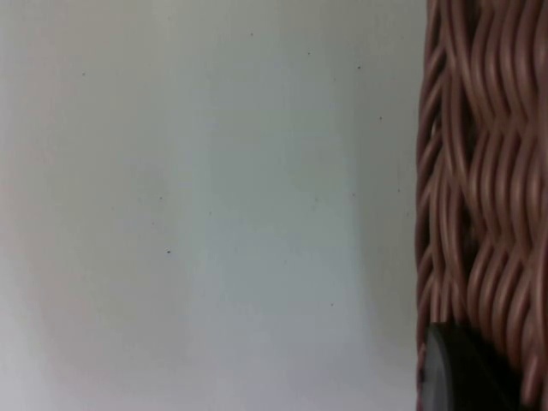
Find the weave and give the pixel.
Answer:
[479,172]

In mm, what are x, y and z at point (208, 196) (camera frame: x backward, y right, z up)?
(-260, -34, 9)

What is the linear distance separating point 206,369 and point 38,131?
138 millimetres

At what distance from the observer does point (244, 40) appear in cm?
26.1

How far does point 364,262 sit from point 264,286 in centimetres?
6.2

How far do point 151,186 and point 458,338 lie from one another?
164 millimetres

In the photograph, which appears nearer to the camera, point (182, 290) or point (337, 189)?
point (182, 290)

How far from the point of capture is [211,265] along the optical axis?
0.864ft

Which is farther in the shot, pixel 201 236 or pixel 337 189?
pixel 337 189

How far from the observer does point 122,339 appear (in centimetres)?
24.9

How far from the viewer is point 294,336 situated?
0.933 ft

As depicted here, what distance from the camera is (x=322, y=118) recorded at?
0.921ft

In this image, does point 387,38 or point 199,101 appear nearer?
point 199,101

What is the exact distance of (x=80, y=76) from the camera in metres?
0.233

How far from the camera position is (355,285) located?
297 millimetres

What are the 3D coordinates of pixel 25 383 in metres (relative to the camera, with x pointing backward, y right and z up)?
(-0.234, -0.111, -0.074)

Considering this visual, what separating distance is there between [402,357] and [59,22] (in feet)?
0.827

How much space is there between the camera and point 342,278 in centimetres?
29.3
